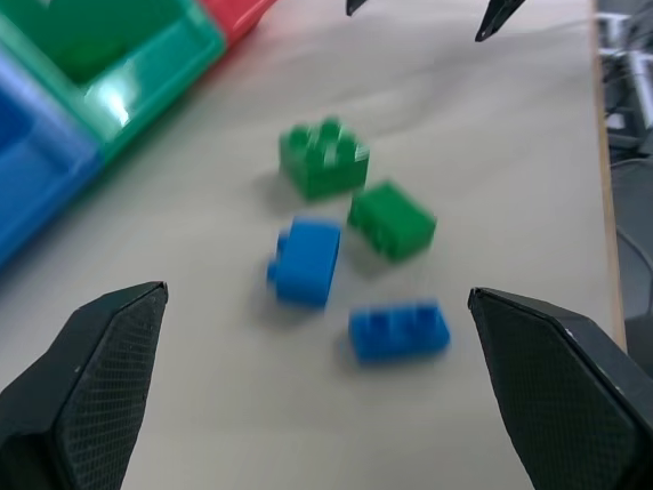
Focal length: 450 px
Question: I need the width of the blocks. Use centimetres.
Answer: 2.4 cm.

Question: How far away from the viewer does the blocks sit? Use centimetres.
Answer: 17.2 cm.

